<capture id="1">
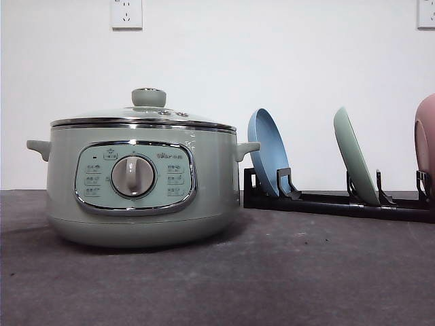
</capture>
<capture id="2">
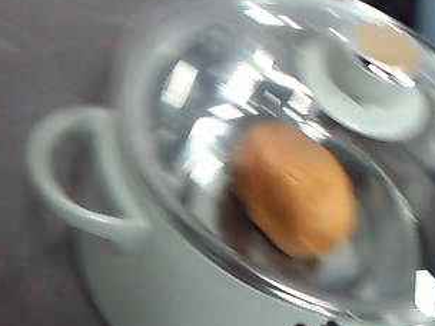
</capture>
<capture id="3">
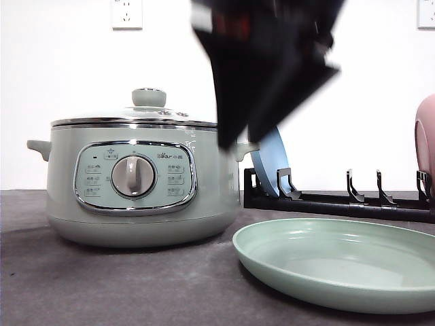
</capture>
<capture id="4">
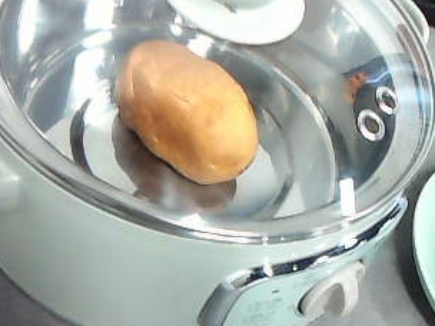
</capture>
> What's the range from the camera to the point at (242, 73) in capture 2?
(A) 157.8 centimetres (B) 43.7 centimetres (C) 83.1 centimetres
B
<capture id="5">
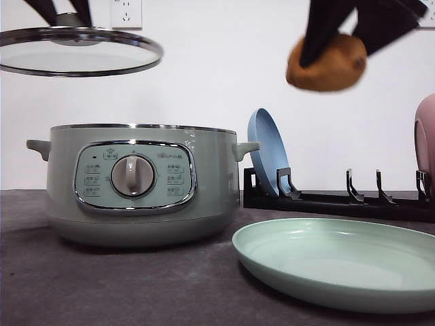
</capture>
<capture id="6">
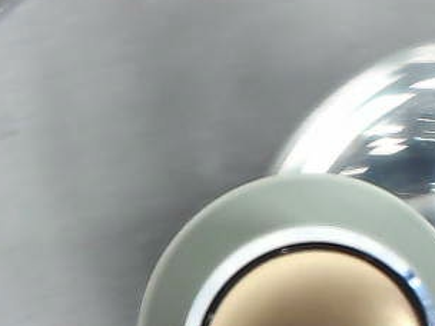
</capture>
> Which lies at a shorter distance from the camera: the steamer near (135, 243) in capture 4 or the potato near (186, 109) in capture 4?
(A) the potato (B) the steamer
B
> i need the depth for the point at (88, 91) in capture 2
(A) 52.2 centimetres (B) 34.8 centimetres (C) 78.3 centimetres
A
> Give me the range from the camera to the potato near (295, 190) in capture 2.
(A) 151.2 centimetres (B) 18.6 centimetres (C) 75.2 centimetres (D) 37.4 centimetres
D
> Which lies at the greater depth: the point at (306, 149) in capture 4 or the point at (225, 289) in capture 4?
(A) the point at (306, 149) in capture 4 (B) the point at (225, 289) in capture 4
A
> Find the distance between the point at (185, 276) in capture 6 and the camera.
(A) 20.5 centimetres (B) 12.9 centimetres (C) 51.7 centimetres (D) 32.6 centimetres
B
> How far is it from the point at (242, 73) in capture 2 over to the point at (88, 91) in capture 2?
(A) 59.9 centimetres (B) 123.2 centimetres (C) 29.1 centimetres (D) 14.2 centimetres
D
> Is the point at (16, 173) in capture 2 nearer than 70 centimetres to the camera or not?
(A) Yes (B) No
A
